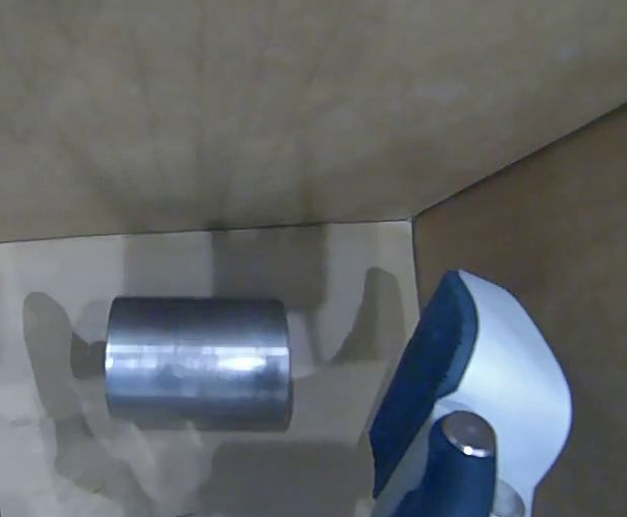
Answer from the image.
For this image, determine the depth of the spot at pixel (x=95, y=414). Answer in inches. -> 7.2 in.
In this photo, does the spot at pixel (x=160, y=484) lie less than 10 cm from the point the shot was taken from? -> No.
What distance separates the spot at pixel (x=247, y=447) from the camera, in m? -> 0.192 m.
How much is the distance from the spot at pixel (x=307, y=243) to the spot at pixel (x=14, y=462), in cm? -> 14.6 cm.
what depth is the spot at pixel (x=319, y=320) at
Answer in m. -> 0.205 m.
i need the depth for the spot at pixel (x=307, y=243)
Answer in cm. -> 20.8 cm.
